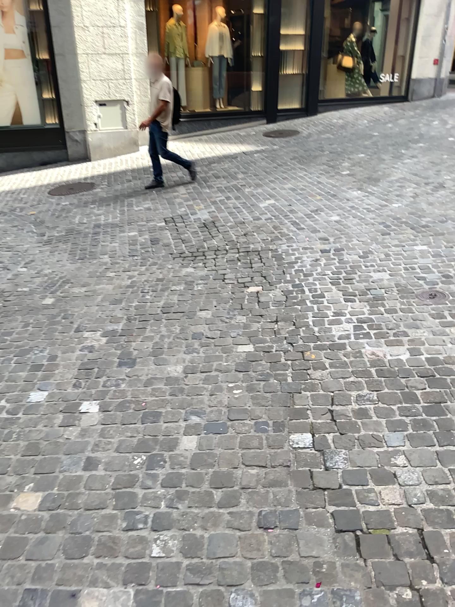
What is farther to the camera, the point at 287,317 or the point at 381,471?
the point at 287,317

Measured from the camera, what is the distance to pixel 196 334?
3.20 meters

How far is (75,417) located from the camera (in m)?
2.48

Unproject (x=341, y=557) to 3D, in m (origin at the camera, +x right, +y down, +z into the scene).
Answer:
(0.38, 0.85, 1.65)

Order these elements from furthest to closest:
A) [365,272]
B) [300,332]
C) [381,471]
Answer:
[365,272], [300,332], [381,471]

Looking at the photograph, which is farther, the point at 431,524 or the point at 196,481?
the point at 196,481

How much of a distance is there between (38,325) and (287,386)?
194cm

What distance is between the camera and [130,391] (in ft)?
8.74

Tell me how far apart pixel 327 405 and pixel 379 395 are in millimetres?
264

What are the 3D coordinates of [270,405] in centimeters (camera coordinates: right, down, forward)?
(21, 53, 245)

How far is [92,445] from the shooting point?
2260mm

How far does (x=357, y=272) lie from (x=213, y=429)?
2.09 metres

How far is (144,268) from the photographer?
14.8 feet

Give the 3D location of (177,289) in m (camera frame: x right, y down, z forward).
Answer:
(-0.38, -0.06, 3.96)

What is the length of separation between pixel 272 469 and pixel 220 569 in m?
0.48

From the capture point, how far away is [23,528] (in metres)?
1.85

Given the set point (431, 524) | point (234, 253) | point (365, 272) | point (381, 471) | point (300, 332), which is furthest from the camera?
point (234, 253)

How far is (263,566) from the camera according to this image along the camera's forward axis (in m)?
1.64

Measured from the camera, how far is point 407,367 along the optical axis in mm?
2646

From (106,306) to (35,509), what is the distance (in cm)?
199

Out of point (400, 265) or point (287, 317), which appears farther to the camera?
point (400, 265)

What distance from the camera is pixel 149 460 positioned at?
2.15 m

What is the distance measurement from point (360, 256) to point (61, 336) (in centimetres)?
247
